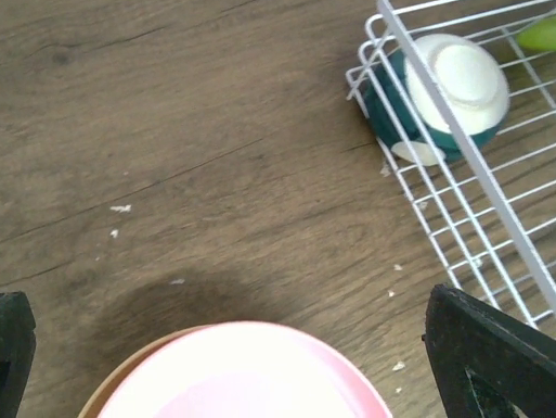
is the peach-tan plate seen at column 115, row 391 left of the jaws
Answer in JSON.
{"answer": true}
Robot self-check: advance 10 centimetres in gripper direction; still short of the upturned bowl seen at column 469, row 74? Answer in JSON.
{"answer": true}
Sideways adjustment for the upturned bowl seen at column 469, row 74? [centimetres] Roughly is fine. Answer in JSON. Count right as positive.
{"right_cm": 19}
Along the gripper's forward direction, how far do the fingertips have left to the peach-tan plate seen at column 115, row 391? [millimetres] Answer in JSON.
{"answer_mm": 93}
